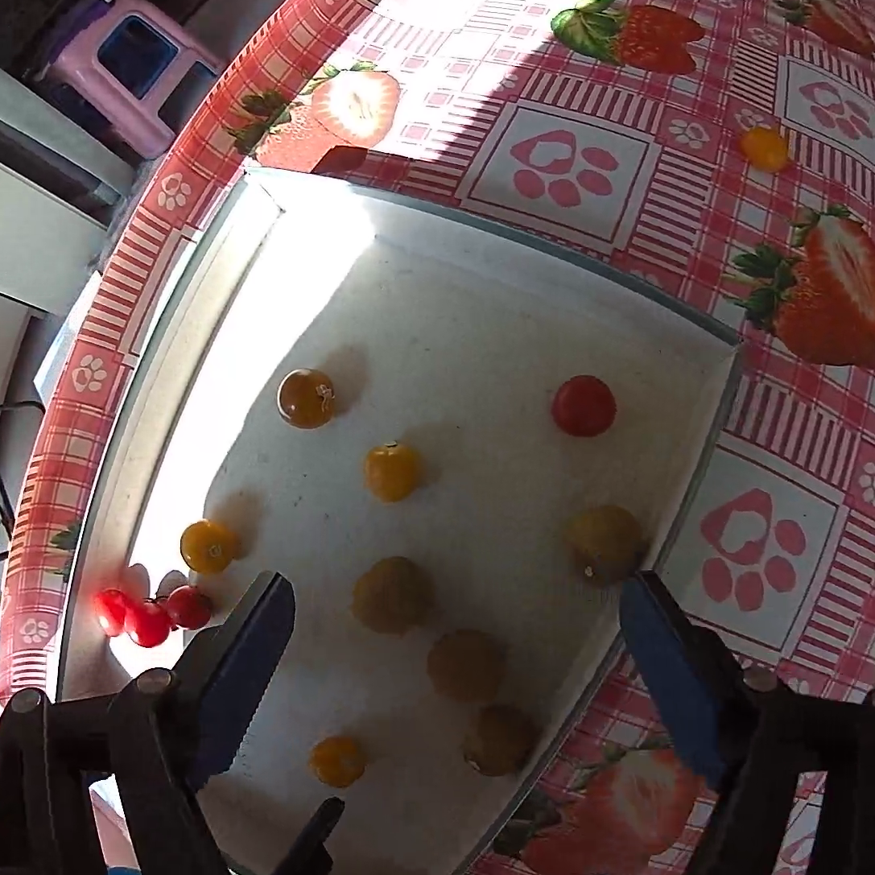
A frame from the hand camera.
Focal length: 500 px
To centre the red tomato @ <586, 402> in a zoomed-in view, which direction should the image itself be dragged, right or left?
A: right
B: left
B
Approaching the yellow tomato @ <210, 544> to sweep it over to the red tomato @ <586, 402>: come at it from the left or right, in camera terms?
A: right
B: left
B
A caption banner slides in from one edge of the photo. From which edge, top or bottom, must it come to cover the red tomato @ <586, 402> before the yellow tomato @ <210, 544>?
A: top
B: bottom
A
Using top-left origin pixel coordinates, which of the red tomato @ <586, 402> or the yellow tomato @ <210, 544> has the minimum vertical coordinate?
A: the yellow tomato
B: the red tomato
B
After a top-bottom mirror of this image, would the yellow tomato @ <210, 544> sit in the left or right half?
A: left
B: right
A
